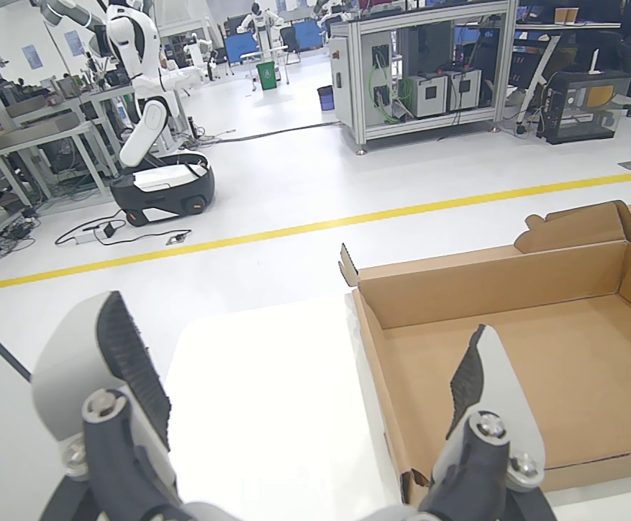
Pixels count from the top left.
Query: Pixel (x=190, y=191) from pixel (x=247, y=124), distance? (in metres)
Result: 2.23 m
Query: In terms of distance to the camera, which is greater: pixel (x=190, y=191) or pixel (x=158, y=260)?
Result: pixel (x=190, y=191)
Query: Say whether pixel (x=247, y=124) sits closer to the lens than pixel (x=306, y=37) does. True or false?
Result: true
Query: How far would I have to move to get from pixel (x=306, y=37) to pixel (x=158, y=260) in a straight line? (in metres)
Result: 5.65 m
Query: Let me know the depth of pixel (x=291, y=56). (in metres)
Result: 6.51 m
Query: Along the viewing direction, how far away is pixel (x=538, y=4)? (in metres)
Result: 2.58 m
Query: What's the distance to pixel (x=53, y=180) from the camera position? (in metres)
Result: 3.48 m
